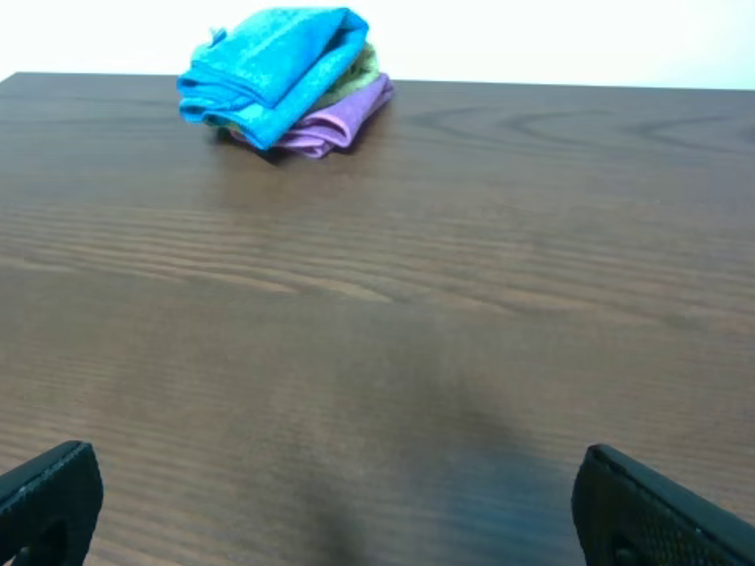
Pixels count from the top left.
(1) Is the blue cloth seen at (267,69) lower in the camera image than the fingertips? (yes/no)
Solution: no
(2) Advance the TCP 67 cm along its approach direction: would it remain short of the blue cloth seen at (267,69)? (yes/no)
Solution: no
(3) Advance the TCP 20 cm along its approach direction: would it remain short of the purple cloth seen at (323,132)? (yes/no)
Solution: yes
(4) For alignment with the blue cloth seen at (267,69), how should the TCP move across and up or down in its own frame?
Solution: left: 52 mm, then up: 48 mm
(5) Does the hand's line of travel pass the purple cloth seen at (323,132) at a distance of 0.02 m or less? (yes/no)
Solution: yes
